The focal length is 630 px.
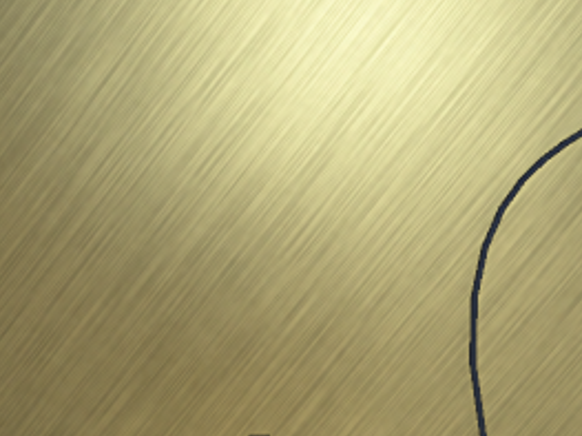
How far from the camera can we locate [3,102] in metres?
0.322

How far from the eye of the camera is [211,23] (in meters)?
0.313

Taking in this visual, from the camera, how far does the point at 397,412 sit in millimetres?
336

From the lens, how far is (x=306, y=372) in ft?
1.099
